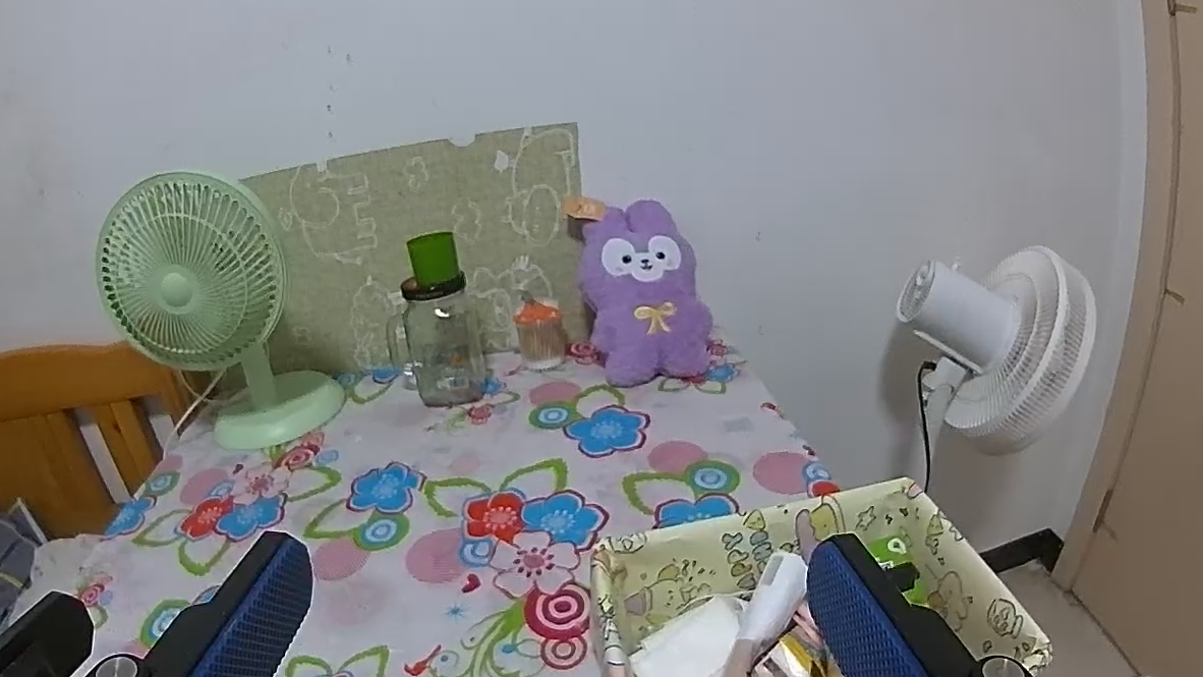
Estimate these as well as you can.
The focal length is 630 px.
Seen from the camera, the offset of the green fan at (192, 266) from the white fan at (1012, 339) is 94 cm left, 6 cm up and 12 cm back.
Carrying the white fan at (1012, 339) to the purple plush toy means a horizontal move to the left in the frame.
